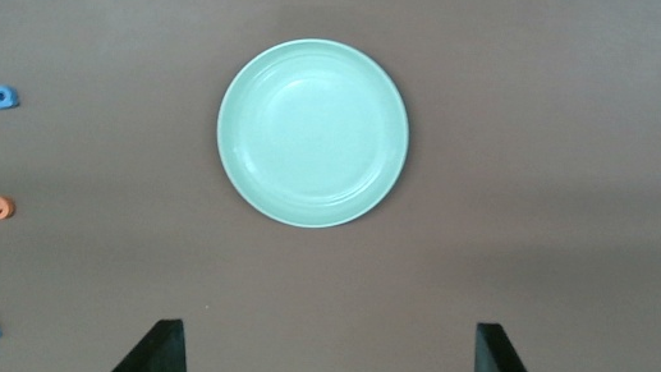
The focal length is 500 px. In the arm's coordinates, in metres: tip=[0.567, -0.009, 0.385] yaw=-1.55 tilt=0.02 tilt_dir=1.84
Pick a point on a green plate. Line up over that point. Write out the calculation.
Green plate: at (311, 123)
Spot straight below the gripper: (362, 166)
Error right in the image ≈ -0.054 m
Error up in the image ≈ 0.048 m
Image right, in the arm's axes = (cos(yaw), sin(yaw)) = (cos(-1.55), sin(-1.55)) = (0.021, -1.000)
Image up, in the arm's axes = (-sin(yaw), cos(yaw)) = (1.000, 0.021)
Move = error right × image right + error up × image up = -0.054 × (0.021, -1.000) + 0.048 × (1.000, 0.021) = (0.047, 0.055) m
Target = tip + move = (0.567, -0.009) + (0.047, 0.055) = (0.614, 0.046) m
Length of the move = √(0.047² + 0.055²) = 0.072 m
Already lined up (within 0.02 m)? 0.072 ≥ 0.02, so no
